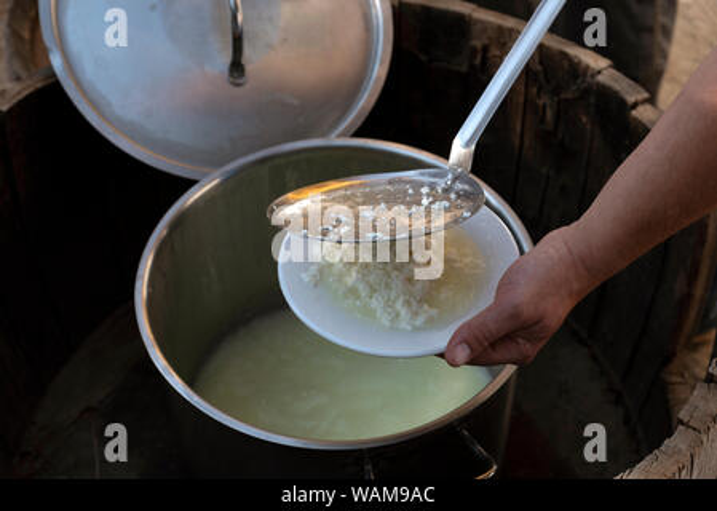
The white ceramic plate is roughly 17.5 cm across.
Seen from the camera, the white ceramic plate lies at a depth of 90.4 cm.
